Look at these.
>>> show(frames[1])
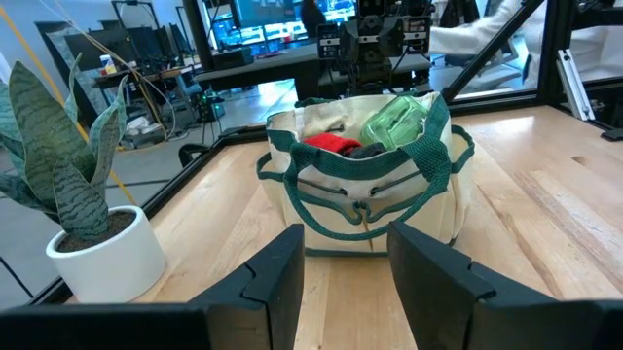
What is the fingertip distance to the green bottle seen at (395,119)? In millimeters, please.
219 mm.
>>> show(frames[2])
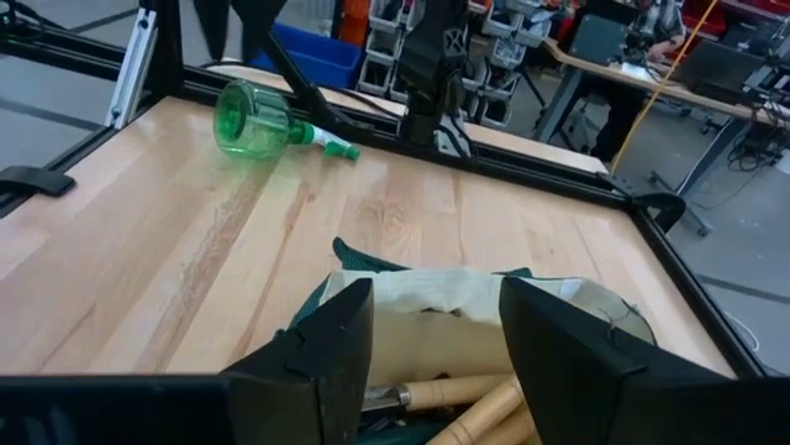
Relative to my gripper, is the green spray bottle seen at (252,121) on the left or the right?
Left.
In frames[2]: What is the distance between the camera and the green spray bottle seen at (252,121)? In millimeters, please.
439 mm.
